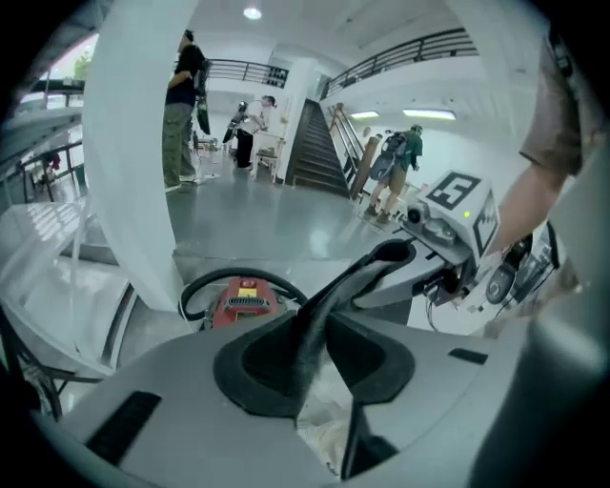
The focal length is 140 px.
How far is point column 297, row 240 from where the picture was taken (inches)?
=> About 39.8 inches from the camera.
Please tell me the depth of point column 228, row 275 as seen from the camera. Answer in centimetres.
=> Roughly 49.2 centimetres from the viewpoint.
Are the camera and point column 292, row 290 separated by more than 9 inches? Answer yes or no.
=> Yes.
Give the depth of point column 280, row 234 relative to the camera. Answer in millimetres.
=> Looks like 1012 millimetres.
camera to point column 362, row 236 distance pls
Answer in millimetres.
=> I'd estimate 1381 millimetres.
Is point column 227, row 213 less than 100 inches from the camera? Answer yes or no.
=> Yes.
